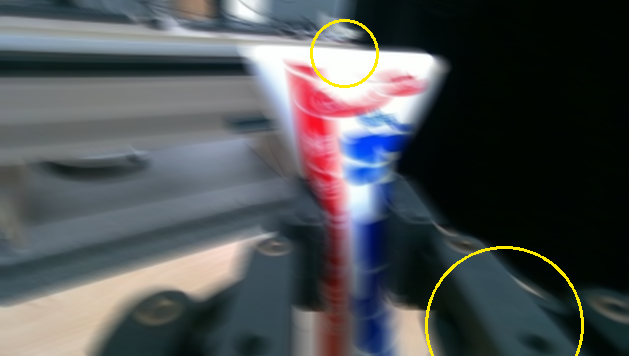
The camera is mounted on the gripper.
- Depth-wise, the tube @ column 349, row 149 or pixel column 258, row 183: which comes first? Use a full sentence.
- In the depth comparison of the tube @ column 349, row 149 and pixel column 258, row 183, the closer one is the tube @ column 349, row 149.
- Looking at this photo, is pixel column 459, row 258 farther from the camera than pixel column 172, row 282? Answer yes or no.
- No
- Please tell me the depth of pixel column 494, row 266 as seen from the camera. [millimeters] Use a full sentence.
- The camera is separated from pixel column 494, row 266 by 64 millimeters.
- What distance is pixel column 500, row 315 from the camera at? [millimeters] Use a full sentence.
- The camera is separated from pixel column 500, row 315 by 52 millimeters.
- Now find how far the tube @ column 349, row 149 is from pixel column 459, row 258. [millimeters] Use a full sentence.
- The vector from pixel column 459, row 258 to the tube @ column 349, row 149 has a length of 39 millimeters.
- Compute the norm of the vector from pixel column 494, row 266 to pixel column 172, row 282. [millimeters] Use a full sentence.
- A string stretched from pixel column 494, row 266 to pixel column 172, row 282 would measure 366 millimeters.
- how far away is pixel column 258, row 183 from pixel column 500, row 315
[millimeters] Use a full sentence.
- The 3D distance between pixel column 500, row 315 and pixel column 258, row 183 comes to 1685 millimeters.
